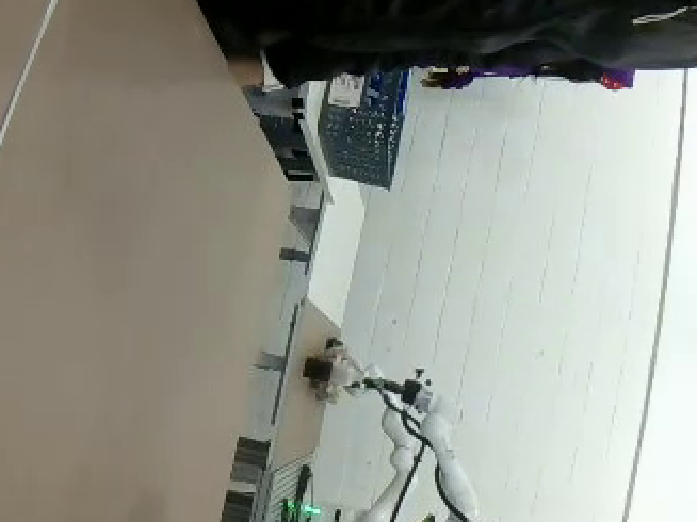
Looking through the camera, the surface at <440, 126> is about 515 cm away.
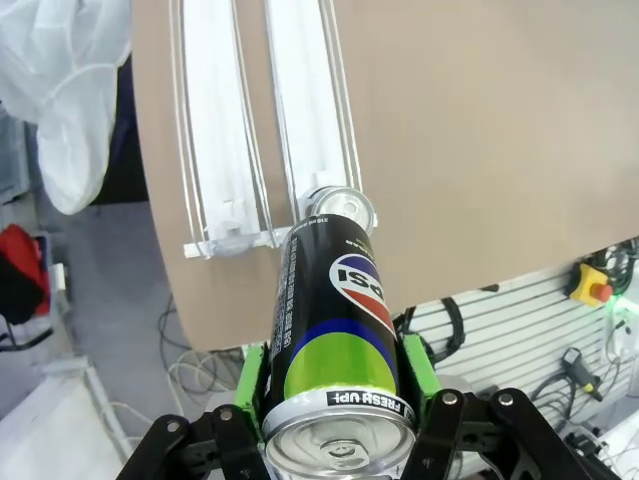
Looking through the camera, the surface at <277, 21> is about 42 cm away.
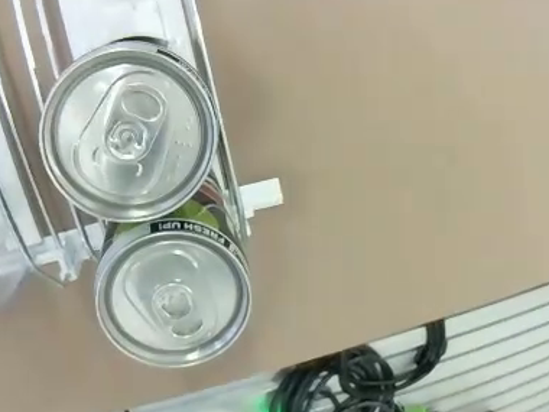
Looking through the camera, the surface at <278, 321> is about 36 cm away.
